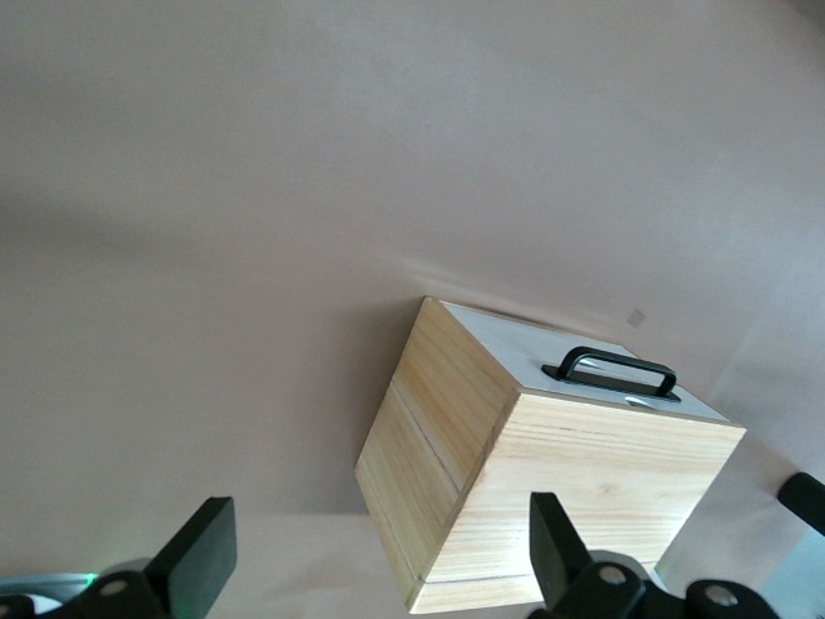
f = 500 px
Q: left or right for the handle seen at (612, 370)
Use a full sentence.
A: The handle seen at (612, 370) lies to the gripper's right.
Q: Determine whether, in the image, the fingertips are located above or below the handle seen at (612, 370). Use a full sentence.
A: The fingertips appear below the handle seen at (612, 370) in the image.
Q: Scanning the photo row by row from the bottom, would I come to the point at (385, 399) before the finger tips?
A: No.
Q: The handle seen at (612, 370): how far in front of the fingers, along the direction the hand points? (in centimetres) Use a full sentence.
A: Along the tool axis, the handle seen at (612, 370) sits beyond the tool tip by 38.3 centimetres.
